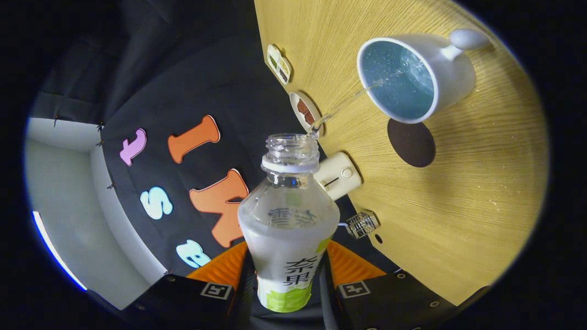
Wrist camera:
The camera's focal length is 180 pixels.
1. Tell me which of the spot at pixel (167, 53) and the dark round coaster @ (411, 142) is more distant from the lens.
The spot at pixel (167, 53)
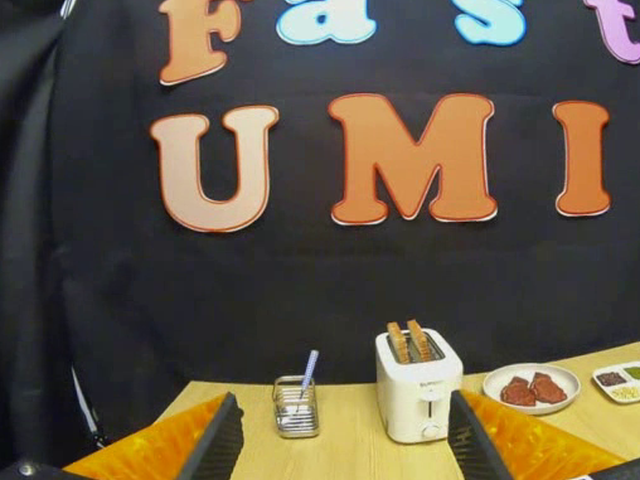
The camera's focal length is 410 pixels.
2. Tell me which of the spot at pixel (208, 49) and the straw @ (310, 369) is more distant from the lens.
The spot at pixel (208, 49)
